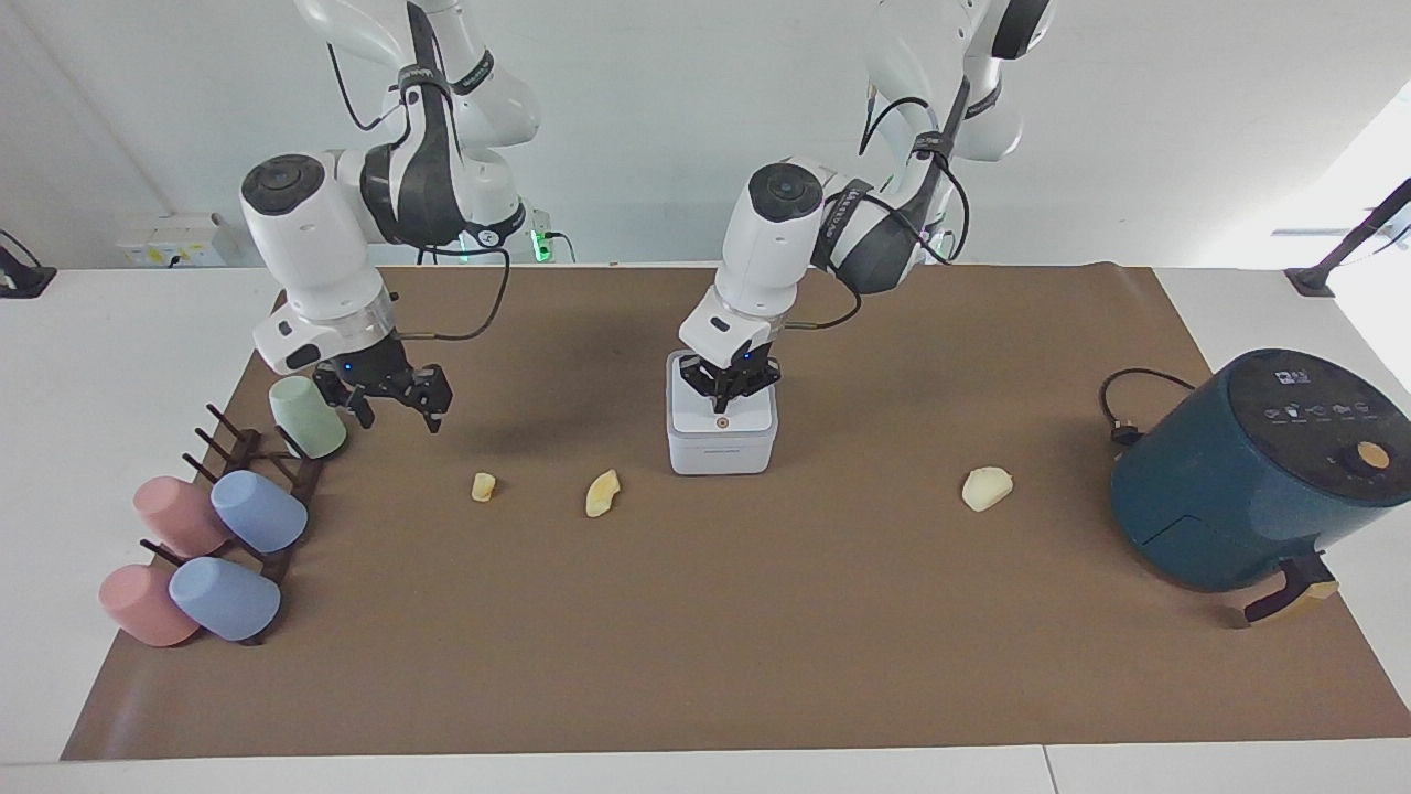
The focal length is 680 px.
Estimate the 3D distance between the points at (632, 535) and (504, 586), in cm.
17.9
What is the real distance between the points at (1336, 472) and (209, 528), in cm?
131.9
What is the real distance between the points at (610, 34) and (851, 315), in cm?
88.2
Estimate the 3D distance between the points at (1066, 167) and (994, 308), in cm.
93.8
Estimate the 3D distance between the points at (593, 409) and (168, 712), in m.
0.631
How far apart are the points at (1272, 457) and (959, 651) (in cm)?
40.7
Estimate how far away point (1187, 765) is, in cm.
78.5
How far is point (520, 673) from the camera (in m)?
0.826
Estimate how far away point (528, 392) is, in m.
1.074
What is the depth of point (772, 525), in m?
0.947
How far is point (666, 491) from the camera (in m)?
0.975
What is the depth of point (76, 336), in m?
1.116
